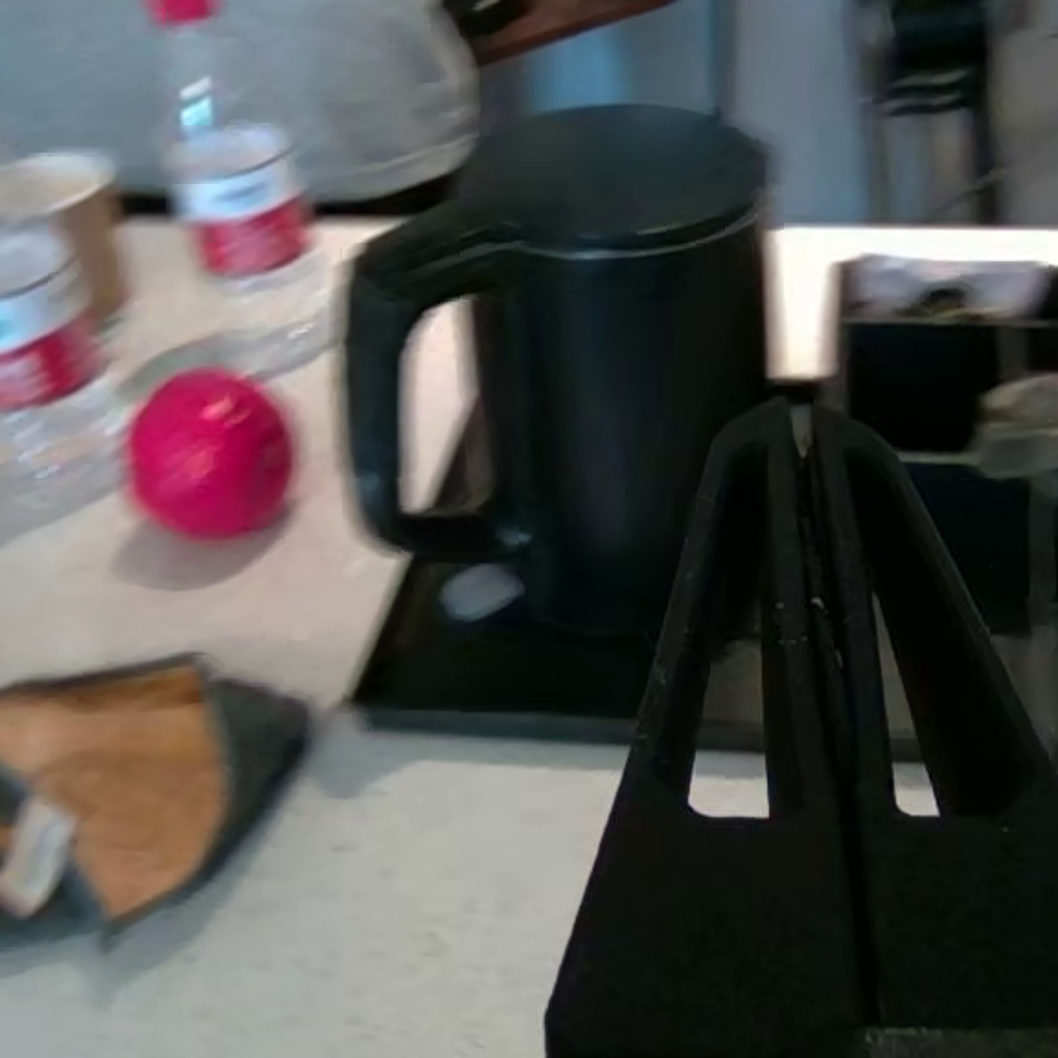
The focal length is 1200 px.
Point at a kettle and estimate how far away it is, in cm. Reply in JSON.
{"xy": [624, 367], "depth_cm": 43.6}
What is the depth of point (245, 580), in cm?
55.1
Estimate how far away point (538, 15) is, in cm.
149.3
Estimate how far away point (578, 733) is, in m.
0.469
